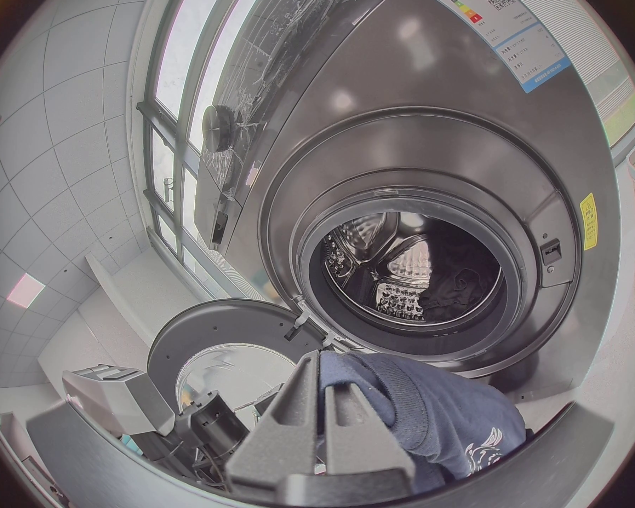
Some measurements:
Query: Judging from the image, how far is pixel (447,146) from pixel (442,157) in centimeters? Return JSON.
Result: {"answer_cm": 1.0}
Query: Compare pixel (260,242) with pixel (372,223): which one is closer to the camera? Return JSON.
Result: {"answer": "pixel (260,242)"}
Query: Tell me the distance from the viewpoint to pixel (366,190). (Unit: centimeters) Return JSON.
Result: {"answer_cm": 16.8}
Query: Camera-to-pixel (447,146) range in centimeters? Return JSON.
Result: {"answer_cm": 11.0}
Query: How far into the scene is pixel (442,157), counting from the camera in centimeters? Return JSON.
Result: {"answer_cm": 11.8}
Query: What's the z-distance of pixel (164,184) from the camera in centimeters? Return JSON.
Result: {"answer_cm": 171.2}
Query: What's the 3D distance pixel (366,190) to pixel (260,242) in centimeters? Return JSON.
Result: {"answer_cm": 19.4}
